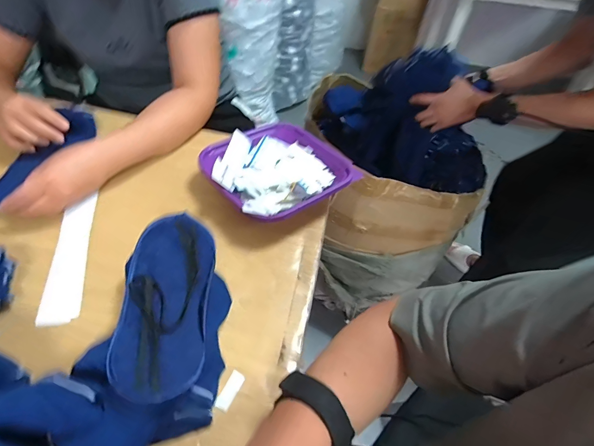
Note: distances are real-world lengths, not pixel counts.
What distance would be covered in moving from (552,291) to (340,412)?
6.82 inches

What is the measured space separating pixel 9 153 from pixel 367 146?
91.5cm

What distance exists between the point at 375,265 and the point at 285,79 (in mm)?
1315

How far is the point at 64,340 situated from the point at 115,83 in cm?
61.4

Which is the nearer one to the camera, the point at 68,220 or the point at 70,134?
the point at 68,220

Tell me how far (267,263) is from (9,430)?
27.3 centimetres

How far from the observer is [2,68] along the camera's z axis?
599 mm

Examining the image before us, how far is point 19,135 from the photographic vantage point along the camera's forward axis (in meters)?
0.47

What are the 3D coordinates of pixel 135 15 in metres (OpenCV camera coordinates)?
(-0.279, -0.358, 0.578)

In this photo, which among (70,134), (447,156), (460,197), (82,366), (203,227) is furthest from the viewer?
(447,156)

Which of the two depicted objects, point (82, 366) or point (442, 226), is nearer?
point (82, 366)

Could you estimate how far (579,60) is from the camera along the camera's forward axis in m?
0.82

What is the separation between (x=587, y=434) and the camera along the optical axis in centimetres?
18.7

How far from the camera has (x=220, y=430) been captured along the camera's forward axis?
29.3 cm

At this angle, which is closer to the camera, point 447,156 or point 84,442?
point 84,442

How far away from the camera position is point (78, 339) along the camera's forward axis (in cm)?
33.5

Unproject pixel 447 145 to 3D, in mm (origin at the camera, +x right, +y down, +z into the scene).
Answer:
(491, -254, 1131)

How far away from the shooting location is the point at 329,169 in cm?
51.5

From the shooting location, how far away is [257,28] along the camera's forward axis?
4.741 feet

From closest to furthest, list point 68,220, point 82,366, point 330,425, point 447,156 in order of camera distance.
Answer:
point 330,425
point 82,366
point 68,220
point 447,156

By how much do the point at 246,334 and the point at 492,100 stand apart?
0.71m

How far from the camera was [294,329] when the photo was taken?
1.208 feet

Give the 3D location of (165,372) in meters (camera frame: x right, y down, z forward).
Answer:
(-0.115, 0.130, 0.287)
